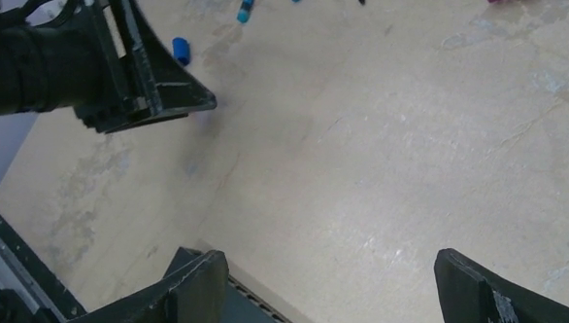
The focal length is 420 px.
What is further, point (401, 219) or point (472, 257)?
point (401, 219)

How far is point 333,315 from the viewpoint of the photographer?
11.88 inches

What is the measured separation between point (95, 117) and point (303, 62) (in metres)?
0.184

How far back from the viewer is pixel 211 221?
0.400 m

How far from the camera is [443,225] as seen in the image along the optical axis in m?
0.280

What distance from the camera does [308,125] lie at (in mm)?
375

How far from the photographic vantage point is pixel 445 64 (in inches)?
12.66

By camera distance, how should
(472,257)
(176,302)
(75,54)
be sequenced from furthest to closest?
(75,54)
(472,257)
(176,302)

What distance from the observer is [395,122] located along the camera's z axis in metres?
0.329

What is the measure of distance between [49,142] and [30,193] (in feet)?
0.232

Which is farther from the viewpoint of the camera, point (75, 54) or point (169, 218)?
point (169, 218)

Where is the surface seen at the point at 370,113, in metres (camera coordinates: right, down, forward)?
(0.071, -0.039, 0.344)

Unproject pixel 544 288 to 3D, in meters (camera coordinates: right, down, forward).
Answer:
(0.157, 0.076, 0.233)

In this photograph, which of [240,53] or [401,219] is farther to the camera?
[240,53]

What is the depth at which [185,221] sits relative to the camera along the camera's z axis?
41.7 cm

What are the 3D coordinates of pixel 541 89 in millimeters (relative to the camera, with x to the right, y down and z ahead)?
(177, -51, 274)

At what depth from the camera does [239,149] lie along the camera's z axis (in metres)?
0.411

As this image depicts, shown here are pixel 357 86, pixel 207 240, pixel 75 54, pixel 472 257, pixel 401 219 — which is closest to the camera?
pixel 472 257

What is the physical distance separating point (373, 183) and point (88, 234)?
0.341 meters

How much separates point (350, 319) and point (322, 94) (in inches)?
7.57

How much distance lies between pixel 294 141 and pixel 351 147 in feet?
0.186

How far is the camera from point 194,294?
113 mm

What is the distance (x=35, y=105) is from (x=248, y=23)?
0.229 meters
